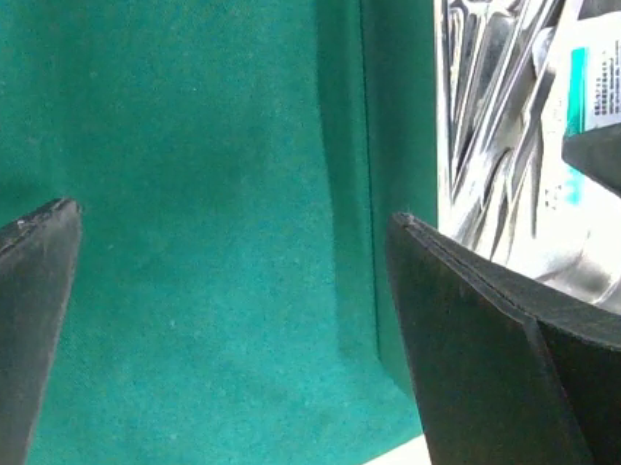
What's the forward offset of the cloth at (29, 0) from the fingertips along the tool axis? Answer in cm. 4.1 cm
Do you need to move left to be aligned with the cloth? Yes
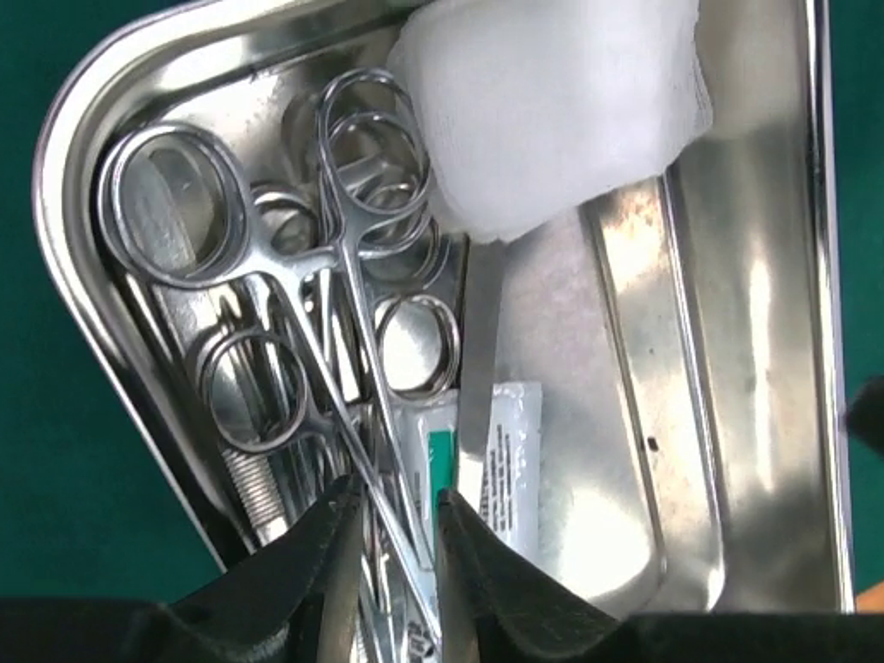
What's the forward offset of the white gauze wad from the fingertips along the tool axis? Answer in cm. 6.6 cm
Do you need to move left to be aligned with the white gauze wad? No
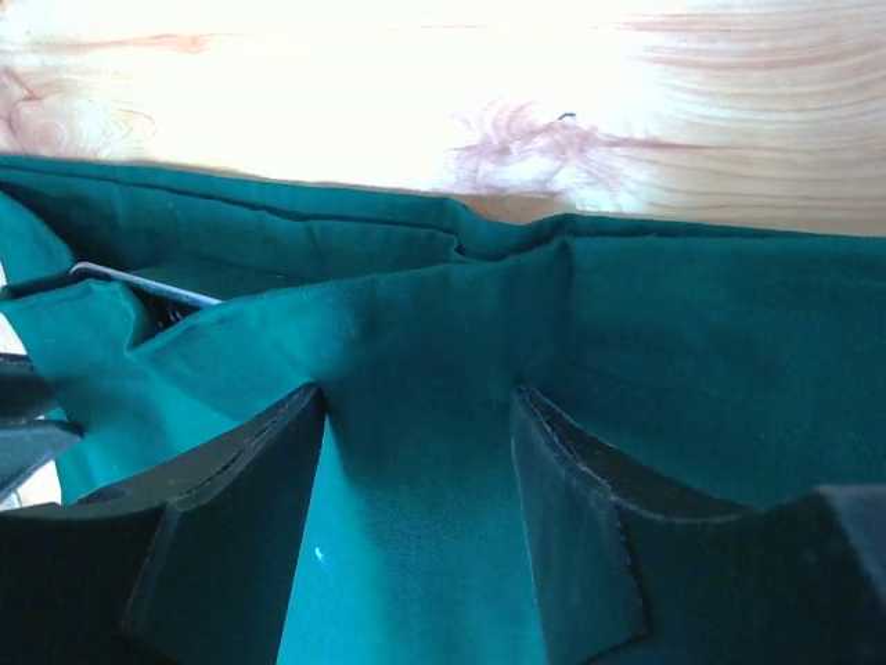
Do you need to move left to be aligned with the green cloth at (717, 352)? No
